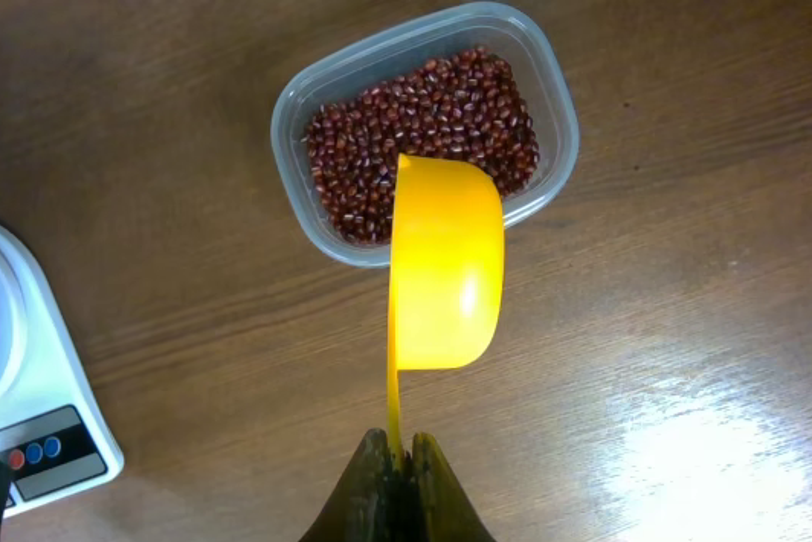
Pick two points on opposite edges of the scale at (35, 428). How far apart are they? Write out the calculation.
Actual size ≈ 19.0 cm
Opposite edges: (22, 246), (22, 510)
Size in the image = 510 − 246 = 264 px
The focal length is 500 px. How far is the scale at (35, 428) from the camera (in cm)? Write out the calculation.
Depth = focal length × actual size ÷ size in the image = 500 × 19.0 ÷ 264 = 36.0 cm
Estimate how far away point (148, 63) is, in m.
0.349
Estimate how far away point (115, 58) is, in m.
0.350
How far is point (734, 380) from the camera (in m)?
0.342
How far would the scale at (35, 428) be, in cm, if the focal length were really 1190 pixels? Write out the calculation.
Depth = focal length × actual size ÷ size in the image = 1190 × 19.0 ÷ 264 = 85.6 cm
